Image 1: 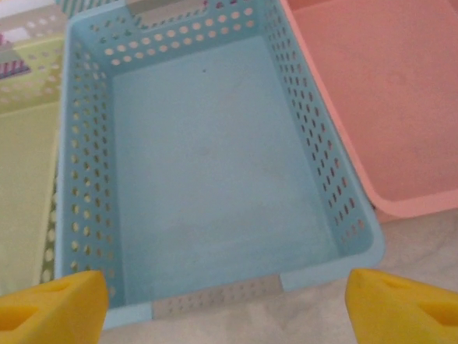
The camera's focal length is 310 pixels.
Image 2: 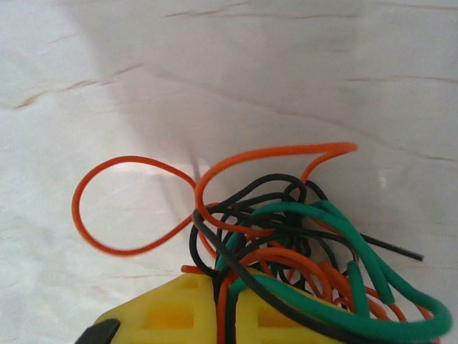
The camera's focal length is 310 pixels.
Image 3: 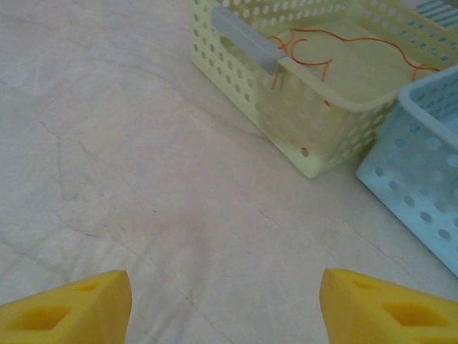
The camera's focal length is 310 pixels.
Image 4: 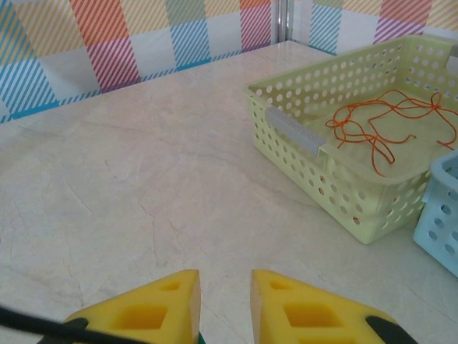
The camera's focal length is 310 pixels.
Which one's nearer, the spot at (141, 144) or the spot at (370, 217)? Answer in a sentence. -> Measured from the camera, the closer of the spot at (141, 144) and the spot at (370, 217) is the spot at (370, 217).
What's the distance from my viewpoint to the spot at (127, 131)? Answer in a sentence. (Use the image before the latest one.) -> The estimated depth of the spot at (127, 131) from the camera is 25.6 cm.
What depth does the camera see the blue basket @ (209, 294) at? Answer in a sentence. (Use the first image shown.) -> The blue basket @ (209, 294) sits 18.1 cm from the camera.
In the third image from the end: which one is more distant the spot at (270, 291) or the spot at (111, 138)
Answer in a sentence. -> Out of the spot at (270, 291) and the spot at (111, 138), the one further from the camera is the spot at (111, 138).
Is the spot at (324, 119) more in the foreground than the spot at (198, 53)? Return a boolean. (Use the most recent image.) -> True
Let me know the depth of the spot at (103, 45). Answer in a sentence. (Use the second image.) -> The spot at (103, 45) has a depth from the camera of 8.6 cm.
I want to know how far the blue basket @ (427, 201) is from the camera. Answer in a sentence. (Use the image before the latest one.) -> The distance from the camera to the blue basket @ (427, 201) is 20.6 cm.
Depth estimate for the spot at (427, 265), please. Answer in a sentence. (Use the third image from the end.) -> The spot at (427, 265) lies at roughly 10.2 cm from the camera.
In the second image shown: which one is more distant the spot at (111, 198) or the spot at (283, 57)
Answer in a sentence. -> Between the spot at (111, 198) and the spot at (283, 57), the one lying at greater depth is the spot at (111, 198).
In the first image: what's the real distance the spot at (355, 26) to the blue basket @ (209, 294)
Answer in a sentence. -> Between the spot at (355, 26) and the blue basket @ (209, 294), the distance is 33.3 cm.
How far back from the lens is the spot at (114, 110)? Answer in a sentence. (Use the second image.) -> The depth of the spot at (114, 110) is 9.6 cm.
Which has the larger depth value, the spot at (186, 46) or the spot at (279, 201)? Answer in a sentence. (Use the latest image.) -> Measured from the camera, the farther of the spot at (186, 46) and the spot at (279, 201) is the spot at (186, 46).
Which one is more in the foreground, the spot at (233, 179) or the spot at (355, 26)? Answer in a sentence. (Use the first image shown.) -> Weighing the spot at (233, 179) against the spot at (355, 26) for camera distance, the nearer is the spot at (233, 179).
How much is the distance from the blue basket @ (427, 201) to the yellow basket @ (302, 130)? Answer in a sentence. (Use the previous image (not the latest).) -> From the blue basket @ (427, 201) to the yellow basket @ (302, 130) it is 9.5 cm.
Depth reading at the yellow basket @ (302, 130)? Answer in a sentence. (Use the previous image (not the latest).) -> The yellow basket @ (302, 130) is at a depth of 22.8 cm.
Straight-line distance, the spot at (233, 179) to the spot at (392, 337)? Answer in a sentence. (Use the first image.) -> The spot at (233, 179) and the spot at (392, 337) are 23.1 cm apart.
